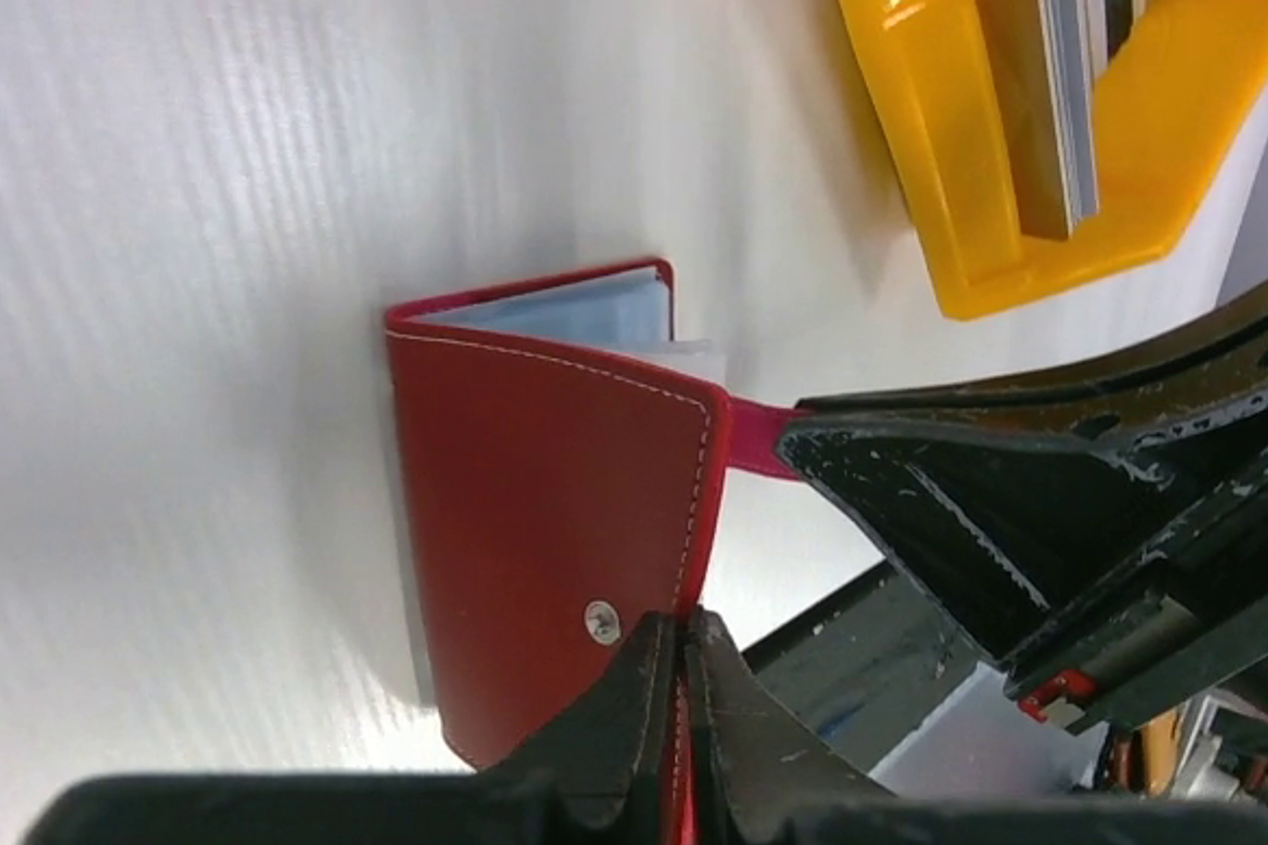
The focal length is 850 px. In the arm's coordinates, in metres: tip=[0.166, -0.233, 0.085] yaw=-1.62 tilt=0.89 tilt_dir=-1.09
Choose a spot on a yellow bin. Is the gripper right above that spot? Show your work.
Yellow bin: at (1177, 92)
Spot straight below the gripper: (619, 598)
Offset right in the image ≈ 0.238 m
Offset up in the image ≈ 0.085 m
Image right, in the arm's axes = (cos(yaw), sin(yaw)) = (cos(-1.62), sin(-1.62)) = (-0.049, -0.999)
Image up, in the arm's axes = (-sin(yaw), cos(yaw)) = (0.999, -0.049)
Move = offset right · image right + offset up · image up = 0.238 · (-0.049, -0.999) + 0.085 · (0.999, -0.049) = (0.073, -0.242) m
Target = tip + move = (0.166, -0.233) + (0.073, -0.242) = (0.239, -0.475) m
Distance to move = √(0.073² + (-0.242)²) = 0.253 m
Lined up (within 0.02 m)? 0.253 ≥ 0.02, so no
